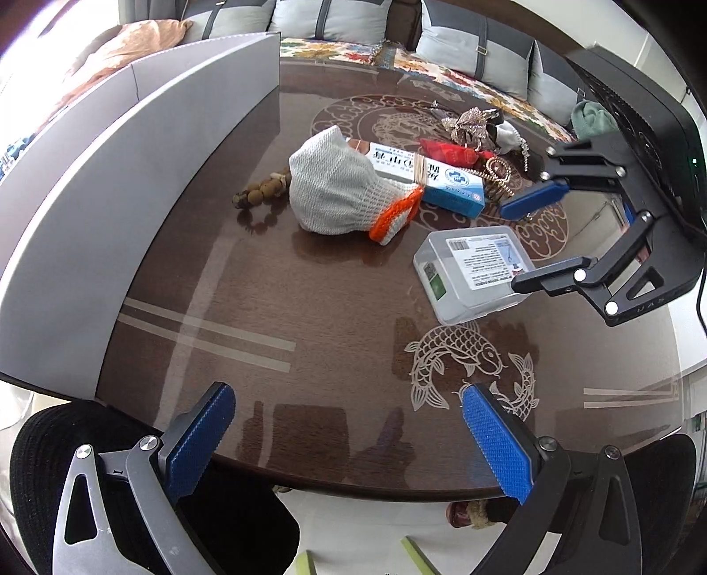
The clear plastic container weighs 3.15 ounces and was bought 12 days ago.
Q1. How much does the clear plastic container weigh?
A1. The clear plastic container weighs 3.15 ounces.

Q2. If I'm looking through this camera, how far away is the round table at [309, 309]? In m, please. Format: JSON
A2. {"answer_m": 0.172}

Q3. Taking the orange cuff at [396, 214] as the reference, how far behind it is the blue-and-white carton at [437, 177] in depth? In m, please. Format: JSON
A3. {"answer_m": 0.038}

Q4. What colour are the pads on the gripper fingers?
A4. Blue

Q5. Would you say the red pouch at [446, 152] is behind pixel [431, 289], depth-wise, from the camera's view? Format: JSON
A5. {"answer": true}

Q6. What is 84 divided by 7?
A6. 12

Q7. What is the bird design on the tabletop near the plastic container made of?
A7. The design near the plastic container shows a fish, not a bird, and I can't tell what it's made of.

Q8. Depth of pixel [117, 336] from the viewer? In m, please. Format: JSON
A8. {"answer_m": 0.144}

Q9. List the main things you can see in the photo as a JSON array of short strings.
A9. ["brown table", "knitted glove", "small carton", "plastic container with a label", "large white box", "cushions", "gripper fingers"]

